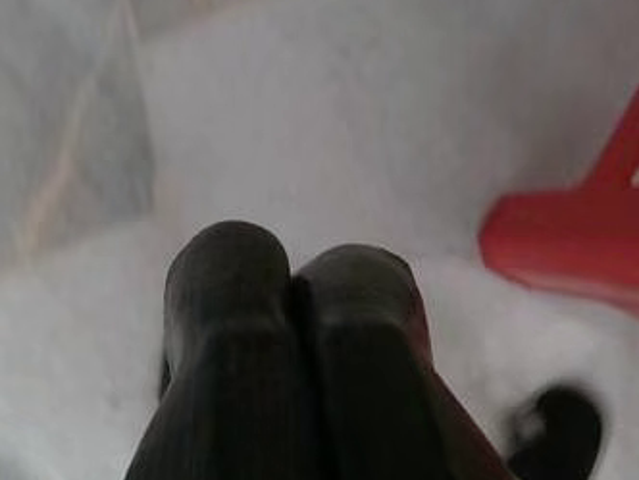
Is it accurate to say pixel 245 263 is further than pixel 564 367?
No

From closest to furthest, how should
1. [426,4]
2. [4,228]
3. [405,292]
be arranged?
[405,292]
[4,228]
[426,4]

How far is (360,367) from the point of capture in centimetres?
7.0

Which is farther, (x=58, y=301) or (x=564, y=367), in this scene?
(x=564, y=367)

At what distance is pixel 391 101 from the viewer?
24.97 inches

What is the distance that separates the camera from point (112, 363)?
0.604 m

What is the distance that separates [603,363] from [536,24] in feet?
0.924

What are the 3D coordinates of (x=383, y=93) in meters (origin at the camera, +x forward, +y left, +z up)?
(0.633, -0.047, 0.115)

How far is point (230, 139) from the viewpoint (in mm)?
612

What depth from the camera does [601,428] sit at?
673mm

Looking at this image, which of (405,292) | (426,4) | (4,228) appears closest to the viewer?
(405,292)

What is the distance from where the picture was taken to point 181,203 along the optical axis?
60.7cm

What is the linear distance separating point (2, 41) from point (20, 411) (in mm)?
287

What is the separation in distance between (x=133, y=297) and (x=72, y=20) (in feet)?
0.717

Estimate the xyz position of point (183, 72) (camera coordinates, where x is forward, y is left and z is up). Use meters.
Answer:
(0.602, 0.108, 0.130)

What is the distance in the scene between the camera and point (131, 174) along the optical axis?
59.9 cm

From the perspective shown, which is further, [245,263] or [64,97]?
[64,97]

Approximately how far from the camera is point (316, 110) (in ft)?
2.046

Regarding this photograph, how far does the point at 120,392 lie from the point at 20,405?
0.079 m

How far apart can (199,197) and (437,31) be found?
0.755 ft

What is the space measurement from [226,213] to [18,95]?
183mm

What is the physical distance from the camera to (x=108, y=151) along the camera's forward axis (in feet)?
1.951

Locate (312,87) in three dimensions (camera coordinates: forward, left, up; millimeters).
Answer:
(622, 9, 119)
